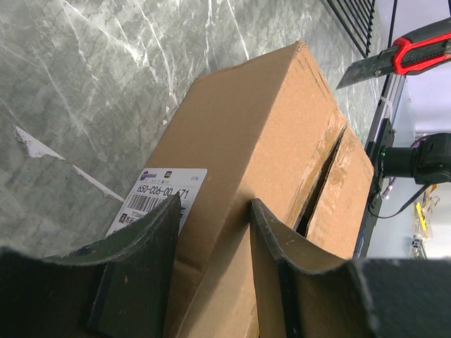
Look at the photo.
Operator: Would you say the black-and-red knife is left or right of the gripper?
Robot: right
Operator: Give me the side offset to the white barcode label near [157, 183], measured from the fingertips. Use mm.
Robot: 40 to the left
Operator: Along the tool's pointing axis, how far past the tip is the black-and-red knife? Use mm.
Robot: 115
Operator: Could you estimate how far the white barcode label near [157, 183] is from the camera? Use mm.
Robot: 186
